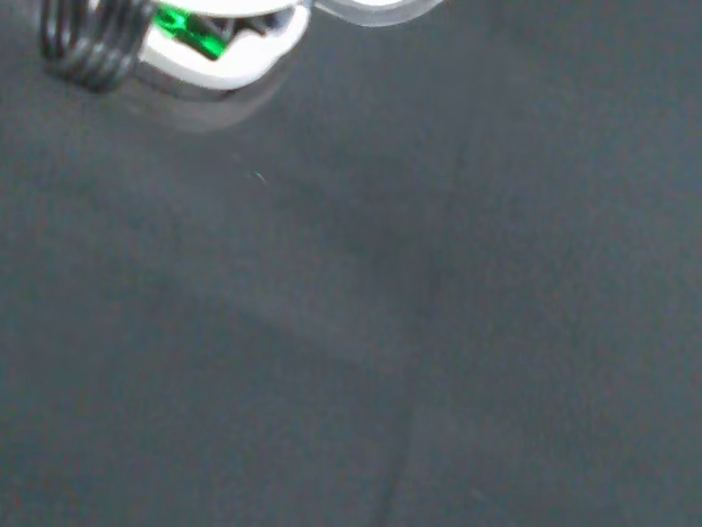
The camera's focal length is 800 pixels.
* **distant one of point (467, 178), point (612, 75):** point (612, 75)
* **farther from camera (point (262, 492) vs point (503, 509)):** point (503, 509)
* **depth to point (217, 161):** 33.7cm
